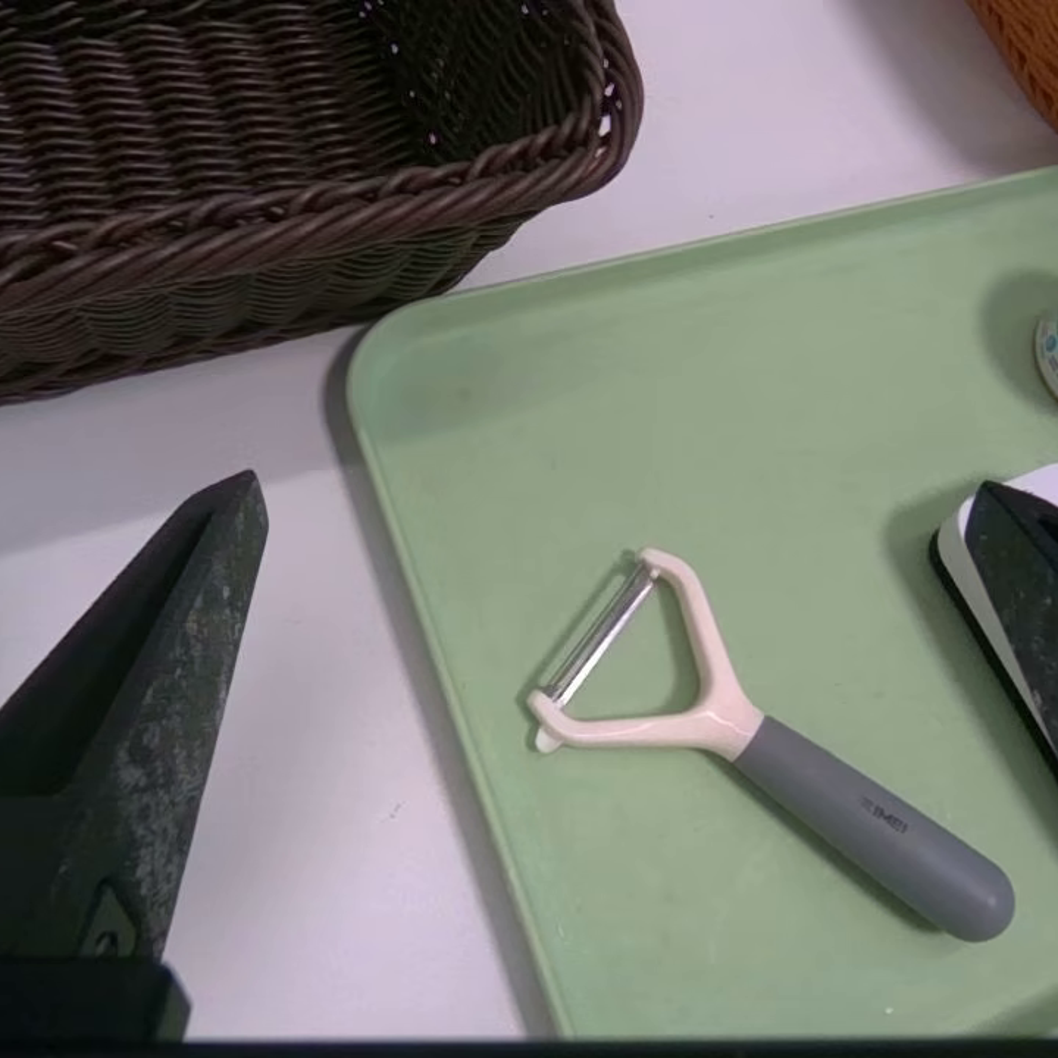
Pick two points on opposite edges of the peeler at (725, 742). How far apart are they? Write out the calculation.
Real size ≈ 13.6 cm
Edges: (585, 635), (982, 939)
Size in pixels = √((982 − 585)² + (939 − 635)²) = 500 px
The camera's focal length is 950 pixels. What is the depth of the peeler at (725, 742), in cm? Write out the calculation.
Depth = focal length × real size / size in pixels = 950 × 13.6 / 500 = 25.8 cm
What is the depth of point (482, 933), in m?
0.253
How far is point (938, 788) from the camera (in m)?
0.285
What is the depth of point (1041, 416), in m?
0.344
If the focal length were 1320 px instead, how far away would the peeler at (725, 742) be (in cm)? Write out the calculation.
Depth = focal length × real size / size in pixels = 1320 × 13.6 / 500 = 35.9 cm
